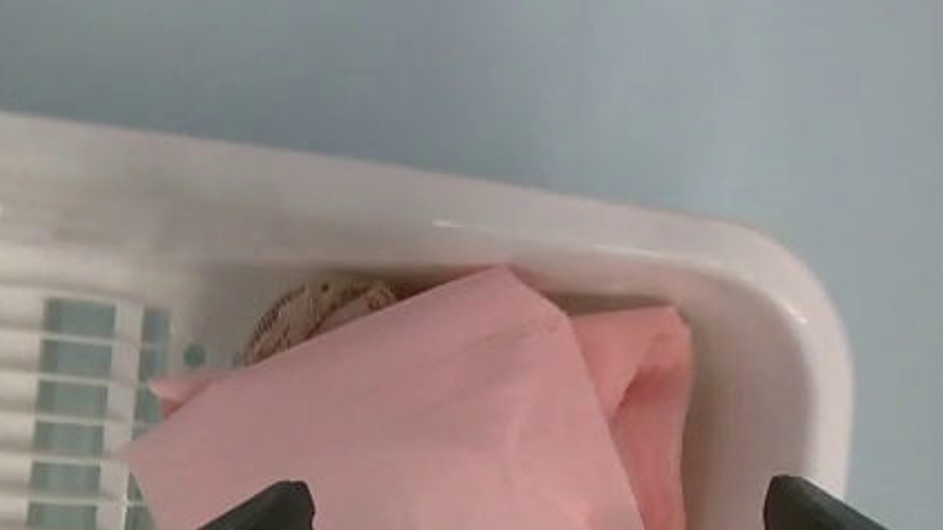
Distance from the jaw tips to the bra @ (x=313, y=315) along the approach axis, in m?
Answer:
0.095 metres
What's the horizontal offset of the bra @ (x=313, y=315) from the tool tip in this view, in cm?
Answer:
6.3 centimetres left
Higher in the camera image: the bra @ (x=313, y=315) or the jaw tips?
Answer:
the bra @ (x=313, y=315)
